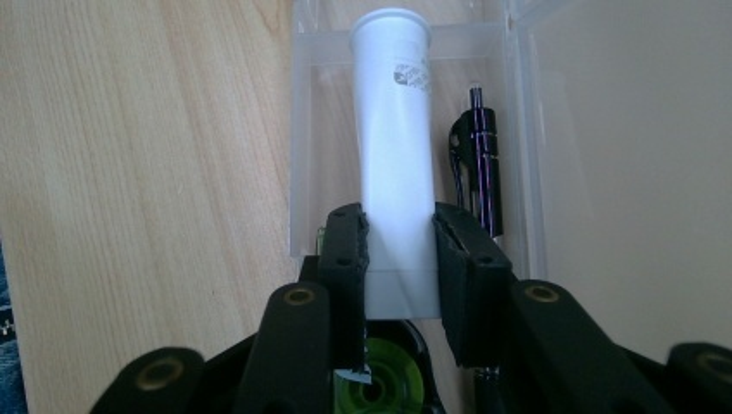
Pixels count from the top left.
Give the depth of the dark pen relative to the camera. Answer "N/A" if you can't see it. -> Its depth is about 0.12 meters.
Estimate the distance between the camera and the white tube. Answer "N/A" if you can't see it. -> Around 0.09 meters.
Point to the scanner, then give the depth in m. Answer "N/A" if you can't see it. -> N/A
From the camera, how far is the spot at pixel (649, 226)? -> Roughly 0.13 meters from the viewpoint.
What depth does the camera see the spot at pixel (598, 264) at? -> The depth is 0.13 meters.
